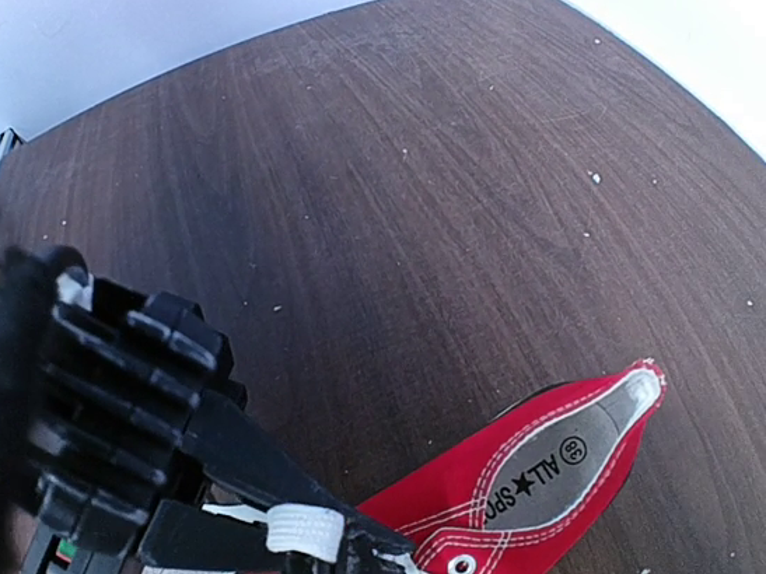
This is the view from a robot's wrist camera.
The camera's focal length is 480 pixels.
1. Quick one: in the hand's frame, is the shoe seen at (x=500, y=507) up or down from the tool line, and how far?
It's 2.0 in down.
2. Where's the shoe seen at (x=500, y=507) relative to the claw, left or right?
Right, I think.
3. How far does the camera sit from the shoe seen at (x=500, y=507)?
About 6.1 in.
